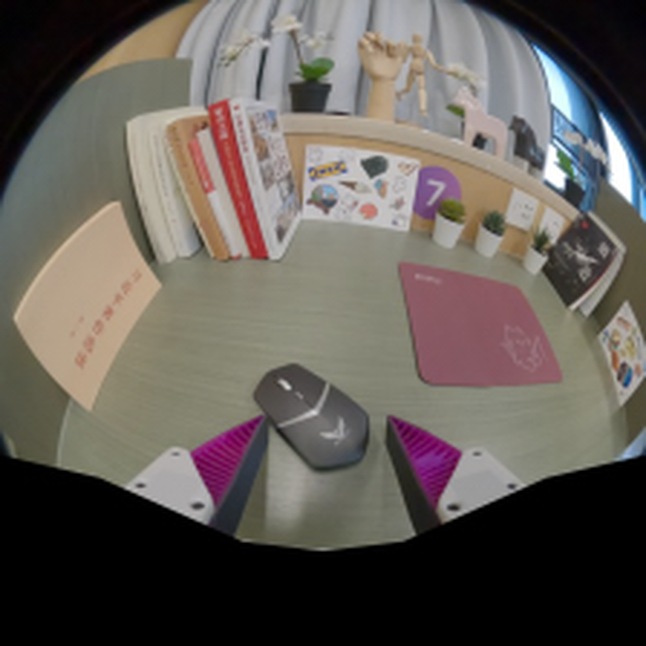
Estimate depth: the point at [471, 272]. 38.7 cm
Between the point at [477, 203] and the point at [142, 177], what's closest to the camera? the point at [142, 177]
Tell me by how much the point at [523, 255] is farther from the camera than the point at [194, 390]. 25.1 cm
